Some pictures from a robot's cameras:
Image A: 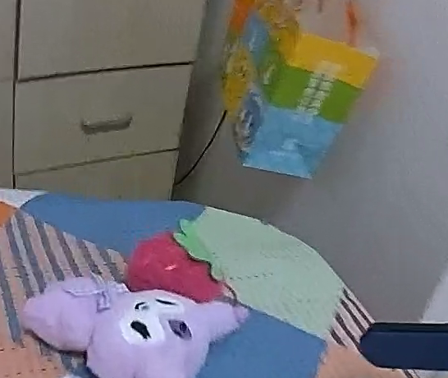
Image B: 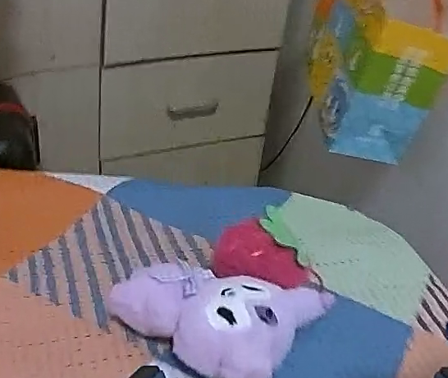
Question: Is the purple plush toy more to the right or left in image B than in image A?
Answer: right

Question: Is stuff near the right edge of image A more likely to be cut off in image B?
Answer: yes

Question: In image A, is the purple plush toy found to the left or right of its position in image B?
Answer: left

